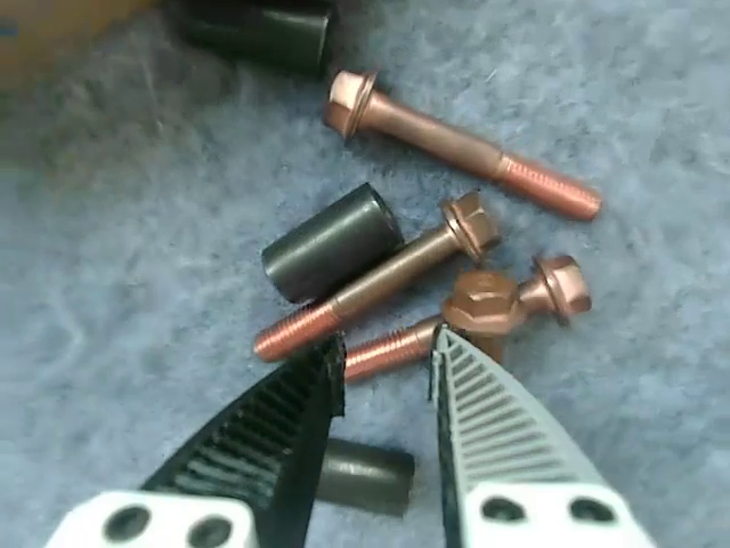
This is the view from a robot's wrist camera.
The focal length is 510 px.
(1) Quick one: the spot at column 75, row 364 nearer the lens than the loose sleeve at pixel column 331, row 241? Reply YES or NO.
Solution: NO
(2) What's the z-distance of the spot at column 81, row 346 from the camera? No need to be exact.
Solution: Its depth is about 16 cm.
(3) how far away is the spot at column 152, row 242 from the camera in this shot
No need to be exact.
Solution: 16 cm or so.
(4) Compare the spot at column 449, row 361 with the spot at column 720, row 104: which one is closer to the camera?
Solution: Pretty sure it's the spot at column 449, row 361.
(5) If I drew a straight line from the loose sleeve at pixel column 331, row 241 to the spot at column 449, row 361, how long would it be? No need to be exact.
Solution: Best guess: 5 cm.
(6) What is the true 3D distance from the spot at column 720, row 104 to the spot at column 81, row 346? No need to be exact.
Solution: Approximately 20 cm.
